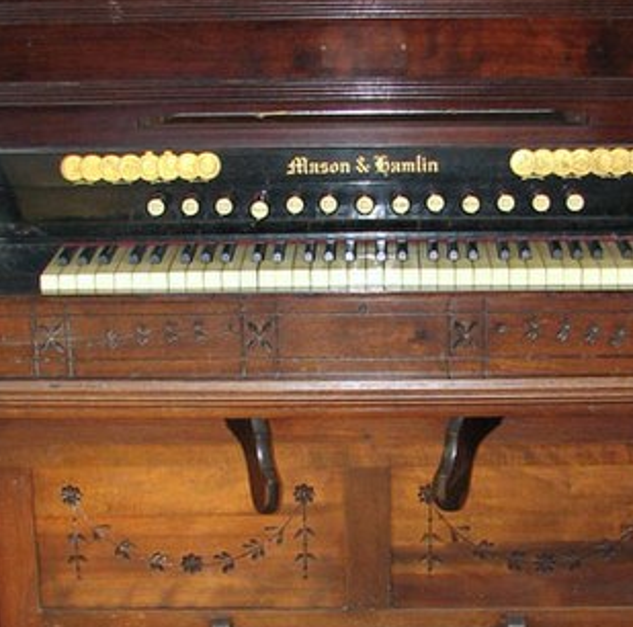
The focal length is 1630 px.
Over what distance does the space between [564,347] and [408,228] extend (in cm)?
30

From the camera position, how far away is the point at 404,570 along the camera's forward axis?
8.59 feet

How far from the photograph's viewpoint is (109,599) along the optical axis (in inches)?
104

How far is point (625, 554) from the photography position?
2.59 metres

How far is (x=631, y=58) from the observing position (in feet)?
8.07

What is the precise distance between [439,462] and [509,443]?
0.37 ft

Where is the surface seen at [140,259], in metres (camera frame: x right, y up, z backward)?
(-0.26, 0.08, -2.37)

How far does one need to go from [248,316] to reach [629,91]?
67 cm

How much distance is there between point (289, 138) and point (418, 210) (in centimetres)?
22

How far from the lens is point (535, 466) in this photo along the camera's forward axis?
100 inches

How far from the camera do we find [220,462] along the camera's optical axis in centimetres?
257

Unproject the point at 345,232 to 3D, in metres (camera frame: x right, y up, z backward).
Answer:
(0.04, 0.12, -2.43)

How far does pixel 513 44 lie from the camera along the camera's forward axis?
247 cm

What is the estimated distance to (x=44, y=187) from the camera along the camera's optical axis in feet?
8.10

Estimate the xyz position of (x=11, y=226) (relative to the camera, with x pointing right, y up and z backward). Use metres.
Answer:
(-0.46, 0.13, -2.47)

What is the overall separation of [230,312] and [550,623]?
78cm

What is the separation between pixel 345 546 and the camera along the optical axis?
2.61 m

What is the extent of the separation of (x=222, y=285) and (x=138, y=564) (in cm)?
56
